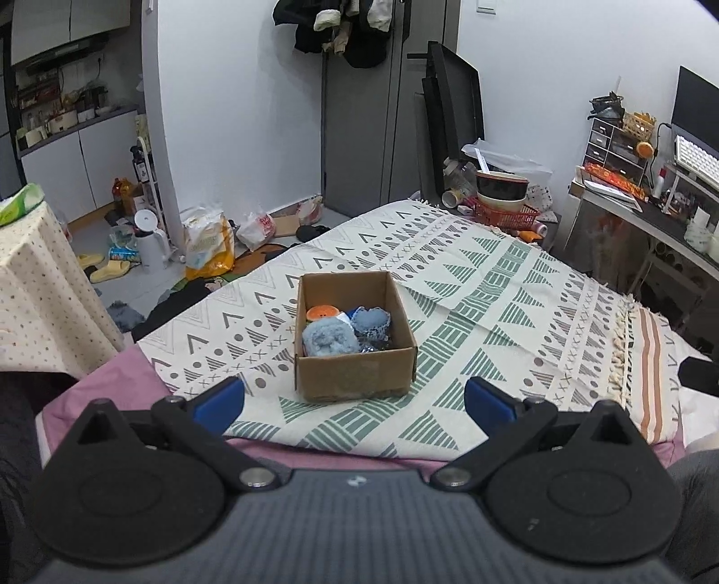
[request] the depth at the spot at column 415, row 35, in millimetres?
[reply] ~1104 mm
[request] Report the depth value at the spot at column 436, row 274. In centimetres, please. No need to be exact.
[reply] ~72 cm
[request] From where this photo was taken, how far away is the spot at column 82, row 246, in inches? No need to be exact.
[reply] ~64 in
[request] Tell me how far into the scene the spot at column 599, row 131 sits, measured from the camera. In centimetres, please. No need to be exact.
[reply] ~75 cm
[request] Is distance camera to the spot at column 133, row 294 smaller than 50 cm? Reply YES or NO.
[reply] NO
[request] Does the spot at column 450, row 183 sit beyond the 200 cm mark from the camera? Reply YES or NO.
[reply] NO
